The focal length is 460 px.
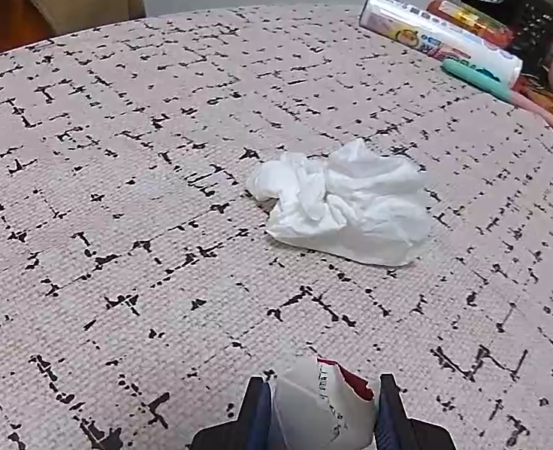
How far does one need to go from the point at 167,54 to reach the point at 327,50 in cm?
16.3

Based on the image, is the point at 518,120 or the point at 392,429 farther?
the point at 518,120

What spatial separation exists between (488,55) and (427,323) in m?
0.409

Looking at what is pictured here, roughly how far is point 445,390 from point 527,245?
0.487 feet

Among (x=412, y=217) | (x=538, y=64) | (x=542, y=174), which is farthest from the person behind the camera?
(x=538, y=64)

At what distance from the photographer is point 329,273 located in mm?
212

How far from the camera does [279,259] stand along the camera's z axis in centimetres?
21.1

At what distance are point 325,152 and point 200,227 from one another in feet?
0.345

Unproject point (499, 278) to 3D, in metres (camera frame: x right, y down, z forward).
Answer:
(0.127, 0.029, 0.242)

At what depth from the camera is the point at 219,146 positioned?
26.3cm

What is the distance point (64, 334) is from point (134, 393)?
1.42 inches

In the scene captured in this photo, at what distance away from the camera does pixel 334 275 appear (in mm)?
212

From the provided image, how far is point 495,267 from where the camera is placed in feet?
0.816

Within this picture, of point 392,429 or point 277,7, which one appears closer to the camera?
point 392,429

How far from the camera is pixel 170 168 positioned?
23.9 centimetres

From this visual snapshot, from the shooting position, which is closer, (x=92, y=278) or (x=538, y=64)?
(x=92, y=278)

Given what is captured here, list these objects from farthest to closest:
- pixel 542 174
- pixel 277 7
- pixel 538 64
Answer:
1. pixel 538 64
2. pixel 277 7
3. pixel 542 174

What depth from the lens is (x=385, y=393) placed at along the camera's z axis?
0.350ft

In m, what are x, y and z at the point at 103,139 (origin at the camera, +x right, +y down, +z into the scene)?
(-0.098, -0.049, 0.246)

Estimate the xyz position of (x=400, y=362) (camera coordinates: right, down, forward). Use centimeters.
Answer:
(5.2, 5.7, 18.4)

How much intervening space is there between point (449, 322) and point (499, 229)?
10.5 centimetres

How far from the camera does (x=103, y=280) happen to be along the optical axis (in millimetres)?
179

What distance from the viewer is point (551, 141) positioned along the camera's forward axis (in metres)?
0.443
